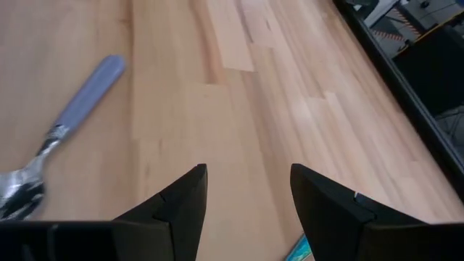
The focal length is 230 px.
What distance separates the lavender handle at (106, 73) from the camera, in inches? 7.8
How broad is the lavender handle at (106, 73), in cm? 1.7
